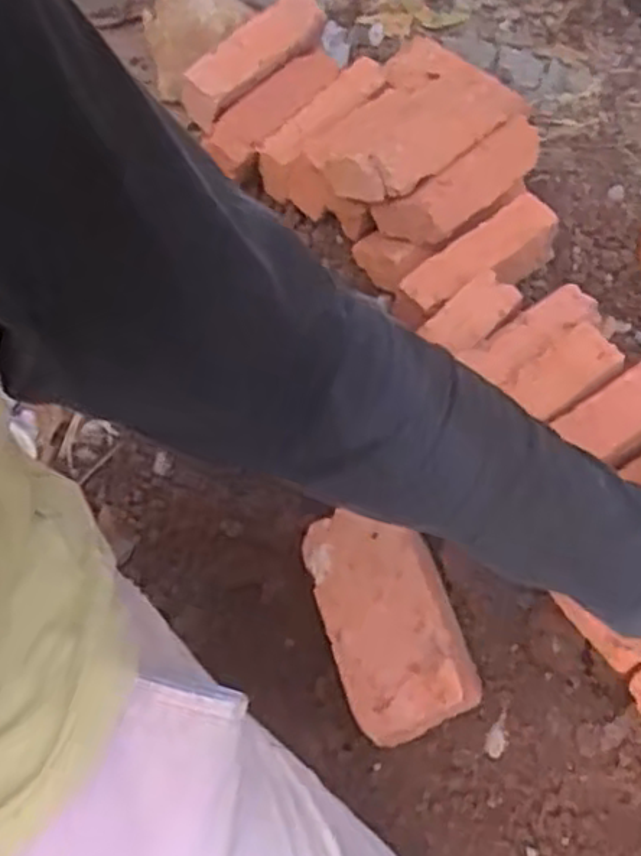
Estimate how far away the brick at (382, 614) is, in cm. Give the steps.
Edge pixels: (339, 509), (425, 734)
Physical size ≈ 17.3 cm
Apparent size = √((425 - 339)² + (734 - 509)²) = 241 px
Focal length ≈ 890 px
Depth = focal length × physical size / apparent size = 890 × 17.3 / 241 = 63.9 cm
